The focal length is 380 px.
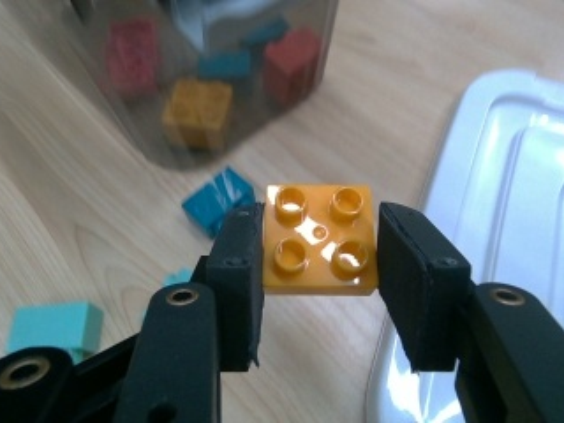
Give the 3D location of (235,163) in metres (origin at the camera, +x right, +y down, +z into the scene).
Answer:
(-0.026, -0.027, 0.217)

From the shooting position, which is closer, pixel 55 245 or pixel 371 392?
pixel 371 392

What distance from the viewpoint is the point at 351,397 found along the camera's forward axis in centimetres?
15.7

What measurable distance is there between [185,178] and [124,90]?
0.239ft

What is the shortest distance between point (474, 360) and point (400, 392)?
9.6 cm

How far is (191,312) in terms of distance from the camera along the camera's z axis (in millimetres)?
64

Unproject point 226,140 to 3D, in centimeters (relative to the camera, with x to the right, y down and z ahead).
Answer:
(-3.0, -3.9, 21.0)

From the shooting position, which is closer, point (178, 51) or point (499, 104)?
point (178, 51)

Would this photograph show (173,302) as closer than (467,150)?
Yes

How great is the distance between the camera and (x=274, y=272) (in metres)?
0.10

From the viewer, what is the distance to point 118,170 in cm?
21.8

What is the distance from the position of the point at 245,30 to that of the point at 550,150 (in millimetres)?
185

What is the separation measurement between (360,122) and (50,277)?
18.6 centimetres

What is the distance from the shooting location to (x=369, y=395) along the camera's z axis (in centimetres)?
15.5

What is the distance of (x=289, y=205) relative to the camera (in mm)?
112

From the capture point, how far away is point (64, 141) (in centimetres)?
22.9

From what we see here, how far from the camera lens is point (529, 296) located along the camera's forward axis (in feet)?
0.22
